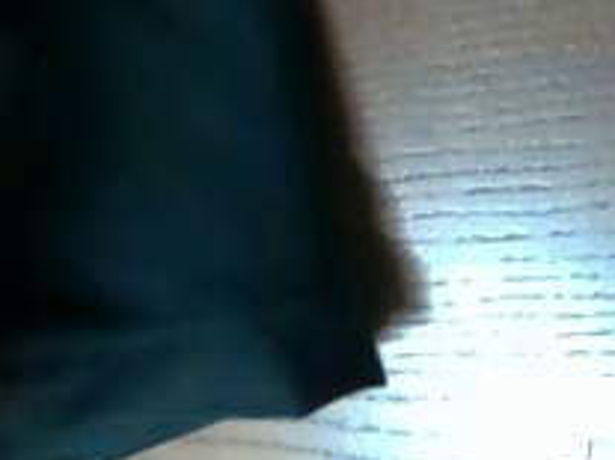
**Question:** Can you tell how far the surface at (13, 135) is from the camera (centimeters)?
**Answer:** 27.2 cm.

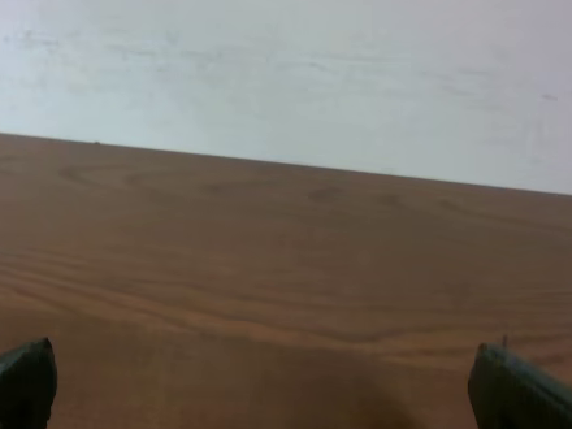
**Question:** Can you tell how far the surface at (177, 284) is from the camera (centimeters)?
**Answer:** 37.0 cm.

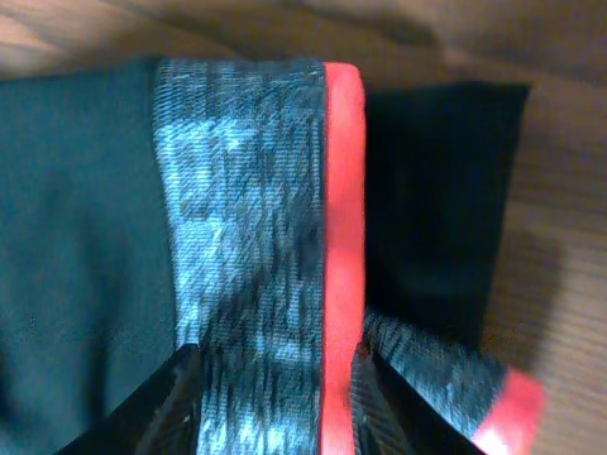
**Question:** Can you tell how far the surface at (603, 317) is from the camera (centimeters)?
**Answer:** 12.5 cm.

